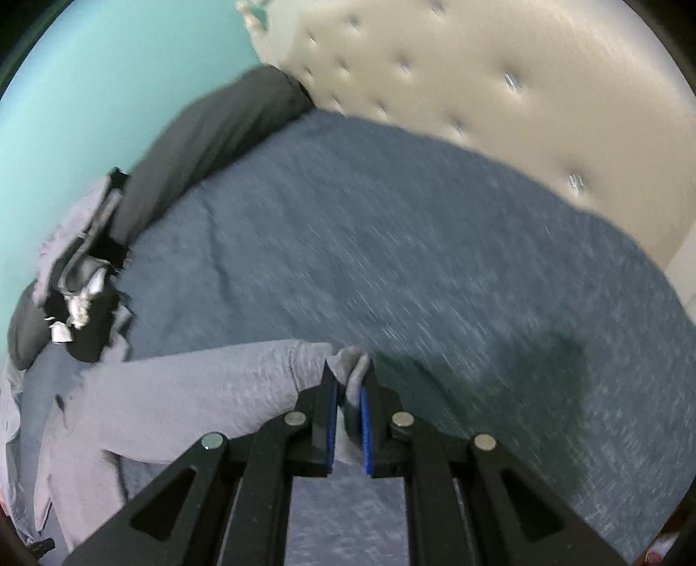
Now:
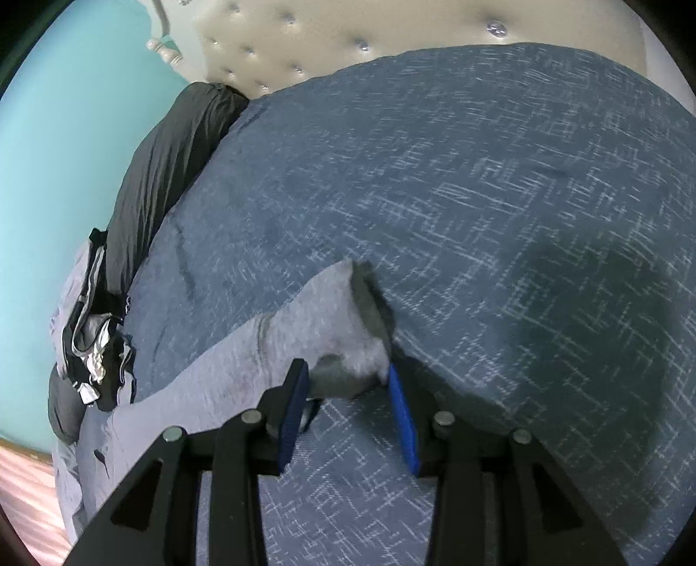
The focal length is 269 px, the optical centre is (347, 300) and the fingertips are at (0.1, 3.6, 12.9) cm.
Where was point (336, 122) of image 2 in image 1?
[417, 199]
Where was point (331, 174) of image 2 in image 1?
[410, 259]
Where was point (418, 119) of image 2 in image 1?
[492, 246]
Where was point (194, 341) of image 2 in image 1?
[227, 346]
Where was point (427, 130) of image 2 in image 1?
[497, 263]
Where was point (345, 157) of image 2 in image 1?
[424, 247]
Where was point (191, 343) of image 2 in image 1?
[221, 346]
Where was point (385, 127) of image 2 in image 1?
[464, 237]
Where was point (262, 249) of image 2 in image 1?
[328, 294]
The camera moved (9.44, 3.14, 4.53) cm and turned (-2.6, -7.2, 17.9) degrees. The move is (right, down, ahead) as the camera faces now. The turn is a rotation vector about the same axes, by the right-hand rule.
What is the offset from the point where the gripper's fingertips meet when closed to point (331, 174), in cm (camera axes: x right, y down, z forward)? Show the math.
Match in image 1: (410, 259)
Lens distortion: small
Corrected for the turn = (410, 259) rotated by (2.6, 7.2, -17.9) degrees = (429, 221)
Shift in x = 429 − 331 = 98 px
Pixels from centre = 429 − 347 = 82 px
Depth = (focal length × move right − pixels from centre × move ahead) ÷ shift = (269 × 9.44 − 82 × 4.53) ÷ 98 = (2539.36 − 371.46) ÷ 98 = 2167.9 ÷ 98 = 22.1 cm
Right of the camera ≈ -1.4 cm
Down from the camera ≈ -11.2 cm
From the fingertips = (right, down, depth) − fingertips = (-1.4, -11.2, 22.1) − (0.1, 3.6, 12.9) = (-1.5, -14.8, 9.2) cm
Is that point where the fingertips would close? no
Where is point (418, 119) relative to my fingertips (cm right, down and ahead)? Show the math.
Match in image 1: (492, 246)
Lens distortion: too large to triangulate
Estimated depth ≈ 17.1 cm
Right of the camera ≈ 5.6 cm
Down from the camera ≈ -14.2 cm
From the fingertips = (right, down, depth) − fingertips = (5.6, -14.2, 17.1) − (0.1, 3.6, 12.9) = (5.5, -17.8, 4.2) cm
Is that point where the fingertips would close? no
